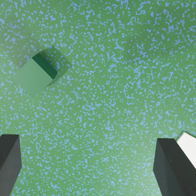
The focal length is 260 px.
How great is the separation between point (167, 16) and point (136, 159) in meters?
0.152

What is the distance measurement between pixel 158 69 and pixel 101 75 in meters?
0.055

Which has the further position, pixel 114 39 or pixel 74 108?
pixel 74 108

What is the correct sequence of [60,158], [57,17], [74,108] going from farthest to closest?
[60,158]
[74,108]
[57,17]

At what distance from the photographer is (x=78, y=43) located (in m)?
0.242

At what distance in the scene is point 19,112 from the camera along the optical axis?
0.873ft

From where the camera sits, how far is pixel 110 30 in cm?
23.7

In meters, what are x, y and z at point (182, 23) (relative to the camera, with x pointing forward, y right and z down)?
(0.235, 0.077, -0.068)

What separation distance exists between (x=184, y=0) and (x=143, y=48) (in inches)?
2.10

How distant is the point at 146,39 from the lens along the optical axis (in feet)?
0.788

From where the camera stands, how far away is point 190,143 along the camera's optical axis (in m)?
0.274

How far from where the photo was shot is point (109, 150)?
0.281 m

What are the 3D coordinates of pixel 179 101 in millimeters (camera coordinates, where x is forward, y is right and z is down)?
(261, 82, 4)

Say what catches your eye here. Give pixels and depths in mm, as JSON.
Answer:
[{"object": "cube", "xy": [35, 75], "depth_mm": 225}]

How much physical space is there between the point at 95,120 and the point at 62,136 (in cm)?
4.0

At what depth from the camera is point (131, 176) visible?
11.49 inches

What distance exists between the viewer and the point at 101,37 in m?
0.240
